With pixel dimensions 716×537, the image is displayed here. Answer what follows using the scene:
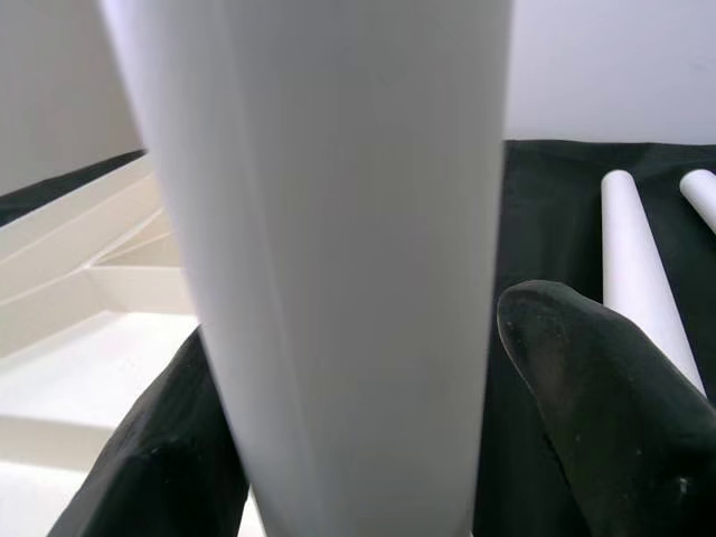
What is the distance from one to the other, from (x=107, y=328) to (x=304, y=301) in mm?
267

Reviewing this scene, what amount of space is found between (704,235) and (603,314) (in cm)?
28.8

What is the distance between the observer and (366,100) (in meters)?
0.048

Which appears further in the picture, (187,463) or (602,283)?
(602,283)

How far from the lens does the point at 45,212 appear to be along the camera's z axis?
32.6cm

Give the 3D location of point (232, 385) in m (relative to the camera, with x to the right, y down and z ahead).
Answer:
(-0.017, 0.017, 0.062)

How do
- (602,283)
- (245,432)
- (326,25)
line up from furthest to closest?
(602,283) → (245,432) → (326,25)

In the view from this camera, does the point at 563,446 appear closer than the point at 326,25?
No

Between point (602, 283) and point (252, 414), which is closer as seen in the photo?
point (252, 414)

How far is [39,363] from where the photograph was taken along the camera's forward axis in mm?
252

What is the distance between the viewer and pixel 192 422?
0.060 metres

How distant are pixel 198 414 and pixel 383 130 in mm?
45

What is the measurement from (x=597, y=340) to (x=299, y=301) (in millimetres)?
47

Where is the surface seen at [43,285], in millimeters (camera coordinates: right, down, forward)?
(-200, 14, 284)

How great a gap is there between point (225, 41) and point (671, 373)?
7.0 centimetres

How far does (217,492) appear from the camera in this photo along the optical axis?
61 mm

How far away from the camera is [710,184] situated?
328mm

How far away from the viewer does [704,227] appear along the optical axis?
0.992 ft

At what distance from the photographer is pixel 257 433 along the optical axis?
0.062m

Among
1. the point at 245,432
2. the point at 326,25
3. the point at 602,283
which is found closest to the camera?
the point at 326,25

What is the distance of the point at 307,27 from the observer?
0.044 metres

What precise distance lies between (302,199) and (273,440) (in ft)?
0.110

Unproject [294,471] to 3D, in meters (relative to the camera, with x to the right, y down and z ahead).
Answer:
(-0.009, 0.029, 0.062)
